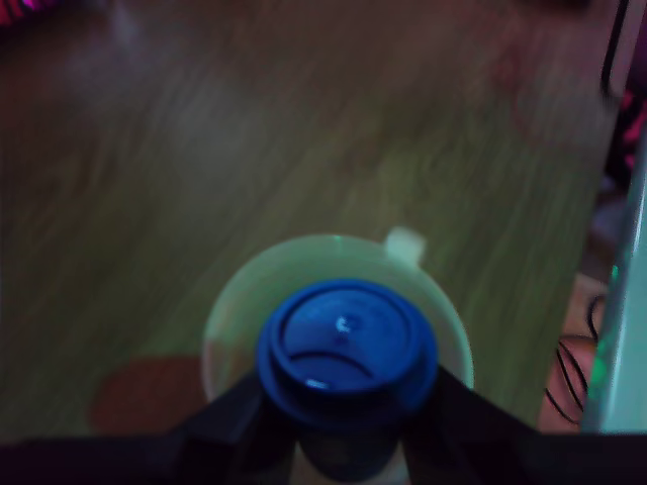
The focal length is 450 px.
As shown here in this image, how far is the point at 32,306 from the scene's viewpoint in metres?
0.22

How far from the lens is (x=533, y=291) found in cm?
24.7

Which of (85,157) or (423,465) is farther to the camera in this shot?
(85,157)

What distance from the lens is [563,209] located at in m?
0.28

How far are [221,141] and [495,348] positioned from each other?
0.653 feet

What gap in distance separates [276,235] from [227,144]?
0.07 metres

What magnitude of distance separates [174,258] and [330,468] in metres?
0.17

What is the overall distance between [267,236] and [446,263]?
0.10m

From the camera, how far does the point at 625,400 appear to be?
22.1 cm

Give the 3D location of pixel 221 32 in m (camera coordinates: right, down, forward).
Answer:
(-0.079, -0.162, 0.347)

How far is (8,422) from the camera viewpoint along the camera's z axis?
0.19 metres

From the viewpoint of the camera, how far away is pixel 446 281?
246 millimetres

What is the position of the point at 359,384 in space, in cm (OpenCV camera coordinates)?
(0.6, 2.4, 7.9)

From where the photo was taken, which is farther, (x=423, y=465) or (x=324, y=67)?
(x=324, y=67)

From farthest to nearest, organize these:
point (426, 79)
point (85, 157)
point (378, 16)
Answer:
point (378, 16)
point (426, 79)
point (85, 157)

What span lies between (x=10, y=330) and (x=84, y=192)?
0.08m

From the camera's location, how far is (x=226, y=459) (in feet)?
0.22

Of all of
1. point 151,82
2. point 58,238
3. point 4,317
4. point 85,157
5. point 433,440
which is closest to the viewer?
point 433,440

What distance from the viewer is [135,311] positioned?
0.22 m

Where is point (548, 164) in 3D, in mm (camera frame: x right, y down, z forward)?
(146, -54, 301)

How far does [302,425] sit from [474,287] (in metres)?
0.18

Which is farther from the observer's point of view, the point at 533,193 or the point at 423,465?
the point at 533,193

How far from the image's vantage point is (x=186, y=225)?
0.823ft
